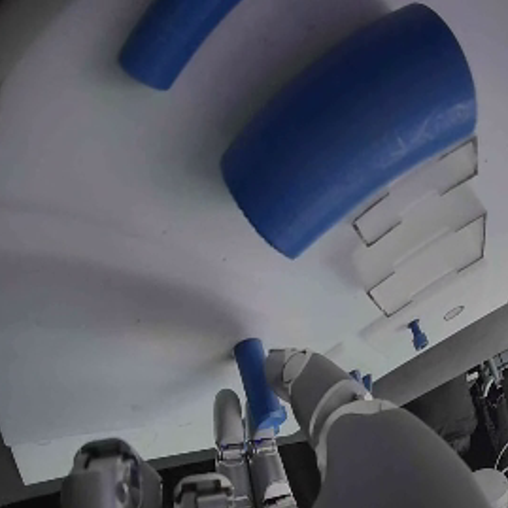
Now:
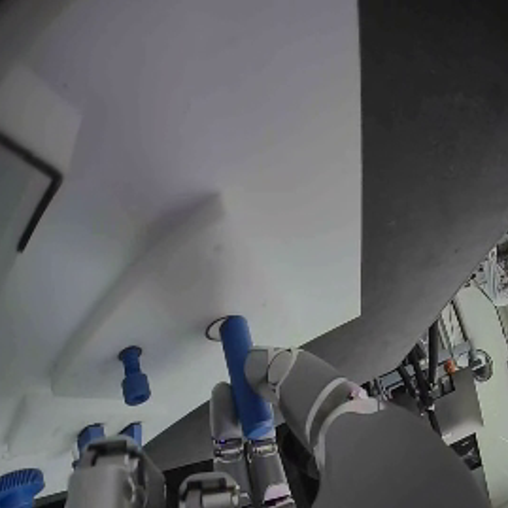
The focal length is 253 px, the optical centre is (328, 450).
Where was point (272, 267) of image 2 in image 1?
[484, 281]
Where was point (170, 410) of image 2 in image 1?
[384, 368]
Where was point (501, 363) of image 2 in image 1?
out of view
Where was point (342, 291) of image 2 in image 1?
[504, 290]
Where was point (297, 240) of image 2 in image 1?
[497, 268]
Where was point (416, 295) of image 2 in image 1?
out of view
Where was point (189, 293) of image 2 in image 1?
[453, 293]
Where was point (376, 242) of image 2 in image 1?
out of view
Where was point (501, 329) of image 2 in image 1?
out of view
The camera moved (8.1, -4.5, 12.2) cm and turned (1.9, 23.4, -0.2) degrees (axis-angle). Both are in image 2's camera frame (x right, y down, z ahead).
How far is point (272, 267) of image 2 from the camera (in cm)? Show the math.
Same point in image 1: (484, 281)
Lens distortion: too large to triangulate
Depth by eye ≈ 10.6 cm
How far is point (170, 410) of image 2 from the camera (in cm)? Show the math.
Same point in image 1: (384, 368)
Lens distortion: too large to triangulate
Depth by eye ≈ 20.1 cm
